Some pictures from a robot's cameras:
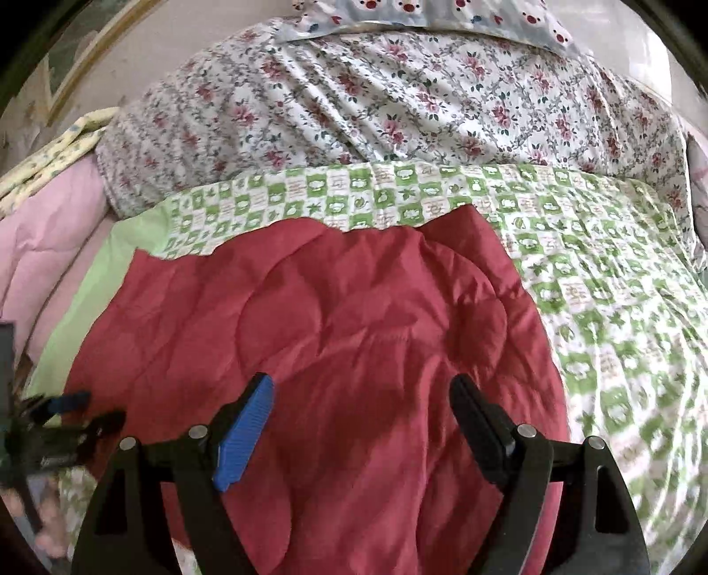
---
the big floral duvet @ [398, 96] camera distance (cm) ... 36.1
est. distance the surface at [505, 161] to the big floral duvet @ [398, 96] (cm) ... 23.5
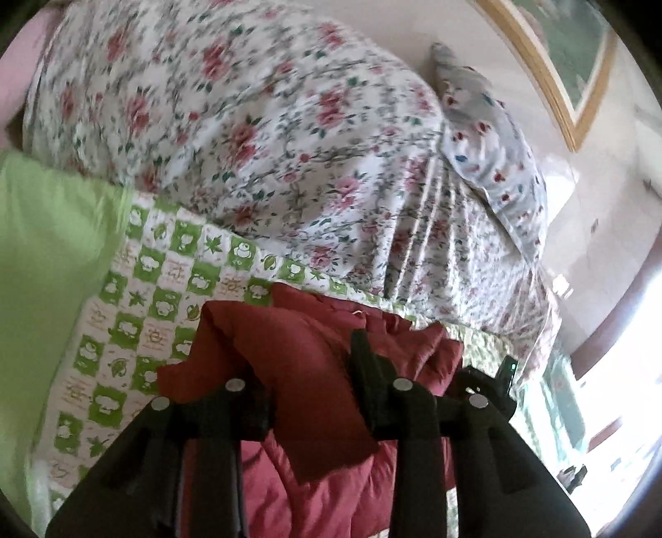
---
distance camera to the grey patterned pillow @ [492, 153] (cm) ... 34.1
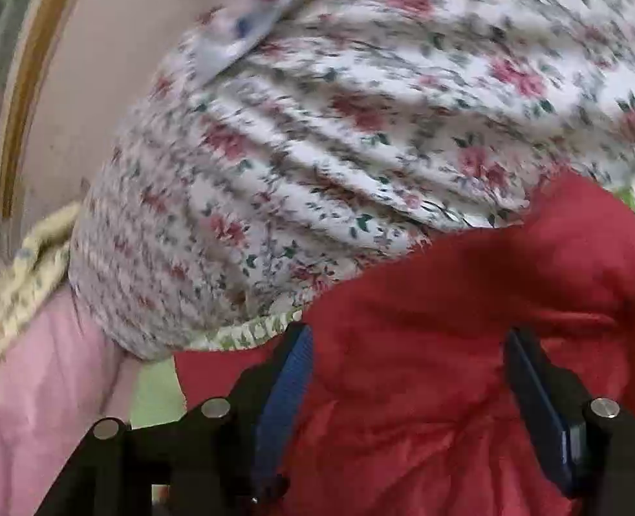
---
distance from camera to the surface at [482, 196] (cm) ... 33.3
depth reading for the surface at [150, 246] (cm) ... 52.8
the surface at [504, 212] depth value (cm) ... 33.8
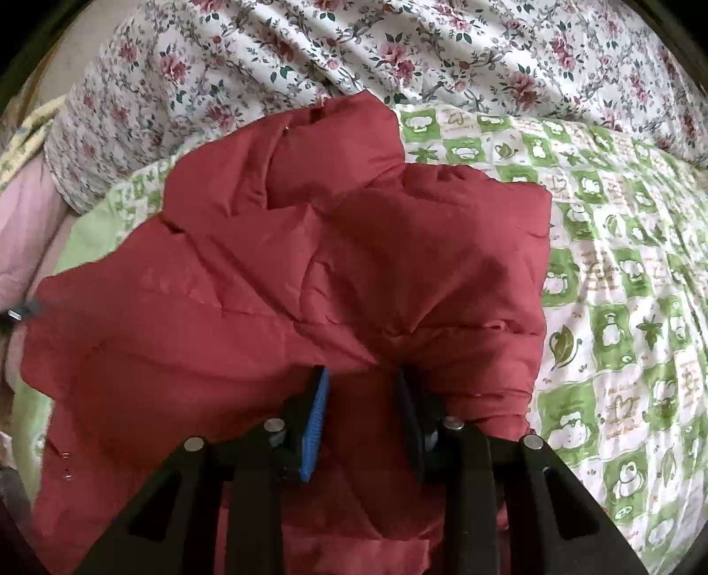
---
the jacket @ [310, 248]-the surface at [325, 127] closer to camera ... jacket @ [310, 248]
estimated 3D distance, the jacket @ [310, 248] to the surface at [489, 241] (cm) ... 8.6
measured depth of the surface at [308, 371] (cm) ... 11.9
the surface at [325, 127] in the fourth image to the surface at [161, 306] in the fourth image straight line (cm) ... 18.0
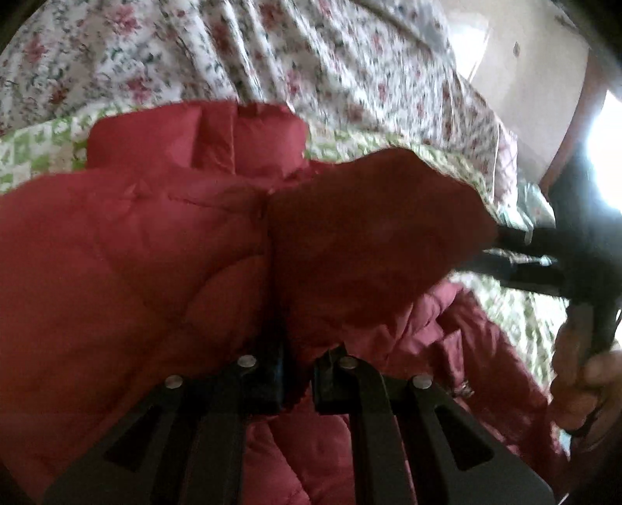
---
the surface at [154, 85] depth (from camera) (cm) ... 21.4
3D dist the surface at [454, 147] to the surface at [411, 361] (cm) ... 71.3
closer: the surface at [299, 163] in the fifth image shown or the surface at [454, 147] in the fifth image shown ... surface at [299, 163] in the fifth image shown
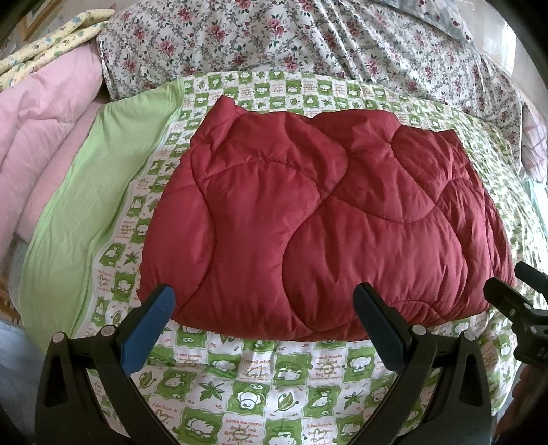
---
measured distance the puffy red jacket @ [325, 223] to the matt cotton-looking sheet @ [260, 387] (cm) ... 18.7
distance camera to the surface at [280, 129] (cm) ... 25.8
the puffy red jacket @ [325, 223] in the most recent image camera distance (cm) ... 17.9
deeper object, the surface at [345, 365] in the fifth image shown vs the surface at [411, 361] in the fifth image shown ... surface at [411, 361] in the fifth image shown
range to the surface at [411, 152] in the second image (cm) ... 30.1
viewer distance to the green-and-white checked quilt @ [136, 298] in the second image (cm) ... 26.4
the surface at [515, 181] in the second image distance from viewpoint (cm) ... 38.0
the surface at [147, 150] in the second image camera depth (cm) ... 23.8
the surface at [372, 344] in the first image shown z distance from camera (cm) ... 15.3
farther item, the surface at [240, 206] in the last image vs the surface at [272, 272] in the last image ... surface at [240, 206] in the last image
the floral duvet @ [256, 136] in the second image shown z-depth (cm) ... 25.6
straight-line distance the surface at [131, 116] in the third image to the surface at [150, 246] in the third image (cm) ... 17.7
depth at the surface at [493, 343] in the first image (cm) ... 14.6
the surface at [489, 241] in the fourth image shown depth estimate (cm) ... 10.4
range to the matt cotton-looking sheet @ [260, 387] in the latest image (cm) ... 17.9
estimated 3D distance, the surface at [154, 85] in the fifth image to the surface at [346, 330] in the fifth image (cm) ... 35.3
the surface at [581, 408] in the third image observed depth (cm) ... 6.7
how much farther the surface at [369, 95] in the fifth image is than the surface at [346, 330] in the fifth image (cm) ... 29.2
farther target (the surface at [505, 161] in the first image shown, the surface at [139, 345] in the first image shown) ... surface at [505, 161] in the first image shown
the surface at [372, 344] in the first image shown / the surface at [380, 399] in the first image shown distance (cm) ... 3.3
